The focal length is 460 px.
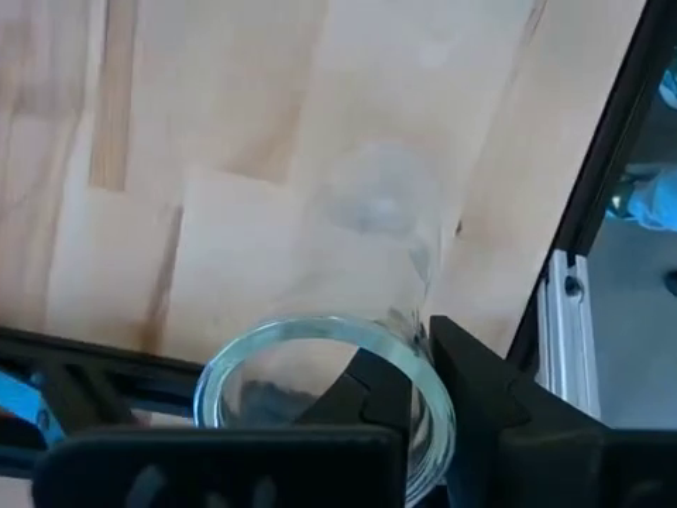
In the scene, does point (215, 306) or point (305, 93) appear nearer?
point (305, 93)

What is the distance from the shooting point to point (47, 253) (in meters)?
0.235

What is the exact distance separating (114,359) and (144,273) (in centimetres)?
4.8

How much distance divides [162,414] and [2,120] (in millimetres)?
153

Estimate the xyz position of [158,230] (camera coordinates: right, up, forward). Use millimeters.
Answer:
(-87, 11, 232)

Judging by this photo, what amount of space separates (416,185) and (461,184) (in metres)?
0.023

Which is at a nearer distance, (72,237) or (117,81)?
(117,81)

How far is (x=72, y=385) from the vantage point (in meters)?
0.217

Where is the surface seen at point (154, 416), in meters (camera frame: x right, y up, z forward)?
(-0.092, -0.082, 0.238)

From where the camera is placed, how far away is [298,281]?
240 mm

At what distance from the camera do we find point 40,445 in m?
0.251

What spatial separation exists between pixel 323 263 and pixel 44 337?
0.149 metres

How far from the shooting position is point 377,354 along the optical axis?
0.267 feet

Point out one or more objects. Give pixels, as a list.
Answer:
- clear vase (282,332)

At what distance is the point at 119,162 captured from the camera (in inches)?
8.72

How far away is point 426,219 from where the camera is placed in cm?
22.8

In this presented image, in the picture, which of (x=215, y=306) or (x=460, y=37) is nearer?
(x=460, y=37)

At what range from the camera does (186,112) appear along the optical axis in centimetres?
21.4
